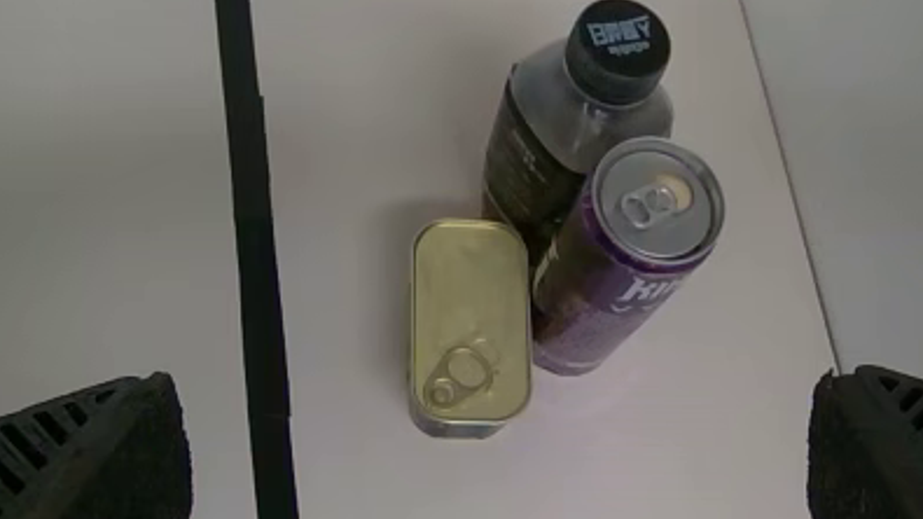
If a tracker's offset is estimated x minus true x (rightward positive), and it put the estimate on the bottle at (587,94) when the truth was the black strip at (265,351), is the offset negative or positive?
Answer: Positive.
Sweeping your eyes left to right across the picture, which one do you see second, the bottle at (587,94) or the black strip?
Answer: The bottle.
